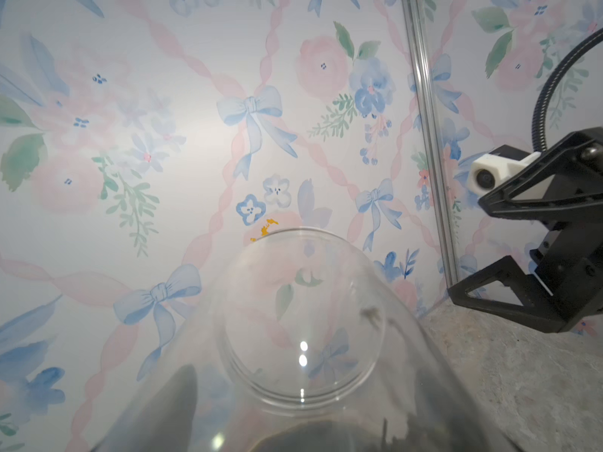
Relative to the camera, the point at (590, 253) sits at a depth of 17 centimetres.
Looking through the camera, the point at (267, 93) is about 56 centimetres away.
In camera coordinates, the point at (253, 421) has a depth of 25 centimetres.
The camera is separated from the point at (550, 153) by 16 centimetres.
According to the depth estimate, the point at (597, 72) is 45 centimetres from the camera.
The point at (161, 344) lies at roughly 48 centimetres from the camera.
